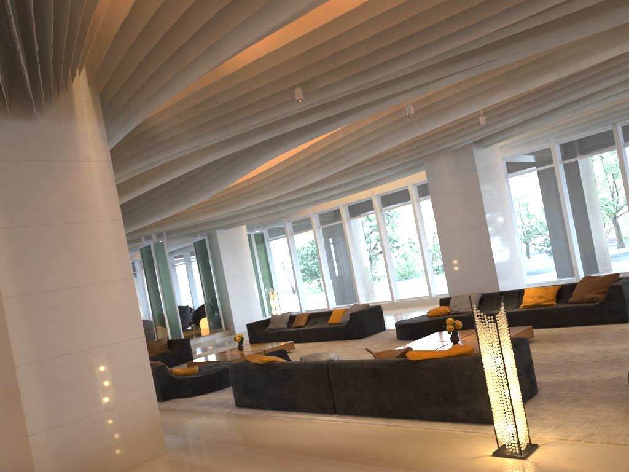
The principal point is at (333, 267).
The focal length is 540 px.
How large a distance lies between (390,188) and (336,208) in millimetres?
2418

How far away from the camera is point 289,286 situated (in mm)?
20016

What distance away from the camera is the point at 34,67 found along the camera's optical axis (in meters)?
5.31

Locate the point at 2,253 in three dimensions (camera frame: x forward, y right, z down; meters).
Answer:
(4.89, -2.97, -0.13)

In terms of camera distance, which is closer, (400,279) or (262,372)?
(262,372)

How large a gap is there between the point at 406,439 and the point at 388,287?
12243 millimetres

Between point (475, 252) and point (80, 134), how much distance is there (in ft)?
27.9

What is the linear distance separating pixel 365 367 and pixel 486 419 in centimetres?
133

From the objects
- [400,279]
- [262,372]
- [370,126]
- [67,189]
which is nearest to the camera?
[67,189]

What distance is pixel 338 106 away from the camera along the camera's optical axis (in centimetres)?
690

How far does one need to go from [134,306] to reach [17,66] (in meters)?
2.46

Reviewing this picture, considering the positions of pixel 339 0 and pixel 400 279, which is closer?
pixel 339 0

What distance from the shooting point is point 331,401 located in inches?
232

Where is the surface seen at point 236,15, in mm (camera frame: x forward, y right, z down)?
(4223, -754, -1956)

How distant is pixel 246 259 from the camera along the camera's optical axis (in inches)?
742

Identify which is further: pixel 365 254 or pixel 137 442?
pixel 365 254

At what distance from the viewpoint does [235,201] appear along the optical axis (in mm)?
13806

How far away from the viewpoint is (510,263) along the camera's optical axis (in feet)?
39.6

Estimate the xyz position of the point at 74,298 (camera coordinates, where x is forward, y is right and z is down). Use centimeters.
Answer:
(529, -251, 30)

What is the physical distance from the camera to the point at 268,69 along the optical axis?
6.07 metres

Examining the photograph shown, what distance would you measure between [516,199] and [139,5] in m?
11.2

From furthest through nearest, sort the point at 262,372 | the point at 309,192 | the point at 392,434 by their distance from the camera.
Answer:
1. the point at 309,192
2. the point at 262,372
3. the point at 392,434

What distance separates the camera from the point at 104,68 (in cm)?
543
